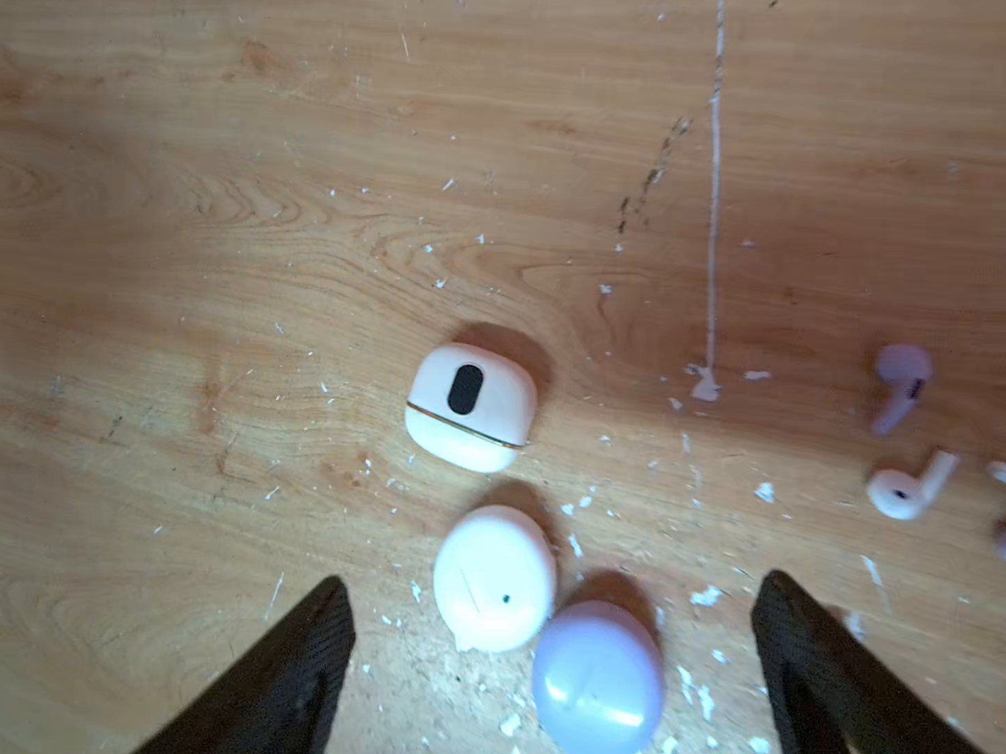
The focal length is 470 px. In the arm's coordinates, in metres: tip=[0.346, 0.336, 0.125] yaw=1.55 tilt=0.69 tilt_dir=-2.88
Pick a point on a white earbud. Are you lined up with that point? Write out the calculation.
White earbud: at (901, 493)
Where the gripper would land if it went straight down: (608, 509)
Error right in the image ~ 0.107 m
Error up in the image ~ 0.008 m
Image right, in the arm's axes = (cos(yaw), sin(yaw)) = (cos(1.55), sin(1.55)) = (0.021, 1.000)
Image up, in the arm's axes = (-sin(yaw), cos(yaw)) = (-1.000, 0.021)
Move = error right * image right + error up * image up = 0.107 * (0.021, 1.000) + 0.008 * (-1.000, 0.021) = (-0.006, 0.107) m
New position = tip + move = (0.346, 0.336) + (-0.006, 0.107) = (0.340, 0.443) m
Distance to move = sqrt((-0.006)**2 + 0.107**2) = 0.107 m
Lined up (within 0.02 m)? 0.107 >= 0.02, so no
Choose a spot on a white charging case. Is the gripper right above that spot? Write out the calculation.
White charging case: at (472, 392)
Where the gripper would land if it went straight down: (608, 509)
Error right in the image ~ -0.051 m
Error up in the image ~ 0.045 m
Image right, in the arm's axes = (cos(yaw), sin(yaw)) = (cos(1.55), sin(1.55)) = (0.021, 1.000)
Image up, in the arm's axes = (-sin(yaw), cos(yaw)) = (-1.000, 0.021)
Move = error right * image right + error up * image up = -0.051 * (0.021, 1.000) + 0.045 * (-1.000, 0.021) = (-0.046, -0.050) m
New position = tip + move = (0.346, 0.336) + (-0.046, -0.050) = (0.300, 0.286) m
Distance to move = sqrt((-0.046)**2 + (-0.050)**2) = 0.068 m
Lined up (within 0.02 m)? 0.068 >= 0.02, so no
